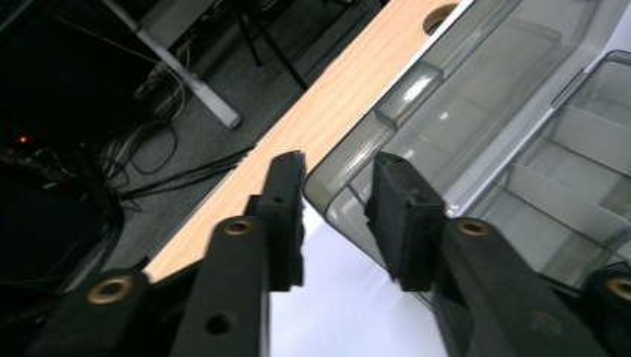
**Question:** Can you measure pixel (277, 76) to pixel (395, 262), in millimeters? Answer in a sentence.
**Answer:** The Euclidean distance from pixel (277, 76) to pixel (395, 262) measures 1437 millimeters.

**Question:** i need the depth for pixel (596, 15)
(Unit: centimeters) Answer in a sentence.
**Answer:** Pixel (596, 15) sits 19.6 centimeters from the camera.

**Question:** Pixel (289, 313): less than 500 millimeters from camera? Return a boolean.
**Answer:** True

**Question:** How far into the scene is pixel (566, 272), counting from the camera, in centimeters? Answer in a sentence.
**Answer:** Pixel (566, 272) is at a depth of 19.5 centimeters.

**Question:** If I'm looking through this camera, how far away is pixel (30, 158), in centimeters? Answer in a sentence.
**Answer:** The range from the camera to pixel (30, 158) is 138.4 centimeters.

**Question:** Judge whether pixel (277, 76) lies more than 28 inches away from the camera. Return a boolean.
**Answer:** True

